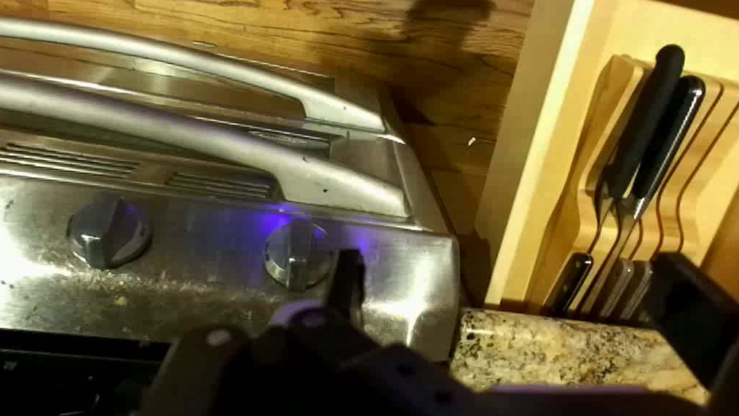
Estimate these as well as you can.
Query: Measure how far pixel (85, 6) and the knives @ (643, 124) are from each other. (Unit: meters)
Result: 1.137
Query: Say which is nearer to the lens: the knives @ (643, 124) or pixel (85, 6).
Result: knives @ (643, 124)
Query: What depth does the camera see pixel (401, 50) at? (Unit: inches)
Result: 47.9
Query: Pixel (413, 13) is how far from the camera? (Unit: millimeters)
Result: 1191
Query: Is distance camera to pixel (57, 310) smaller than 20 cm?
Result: No
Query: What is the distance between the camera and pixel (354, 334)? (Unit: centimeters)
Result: 11.1
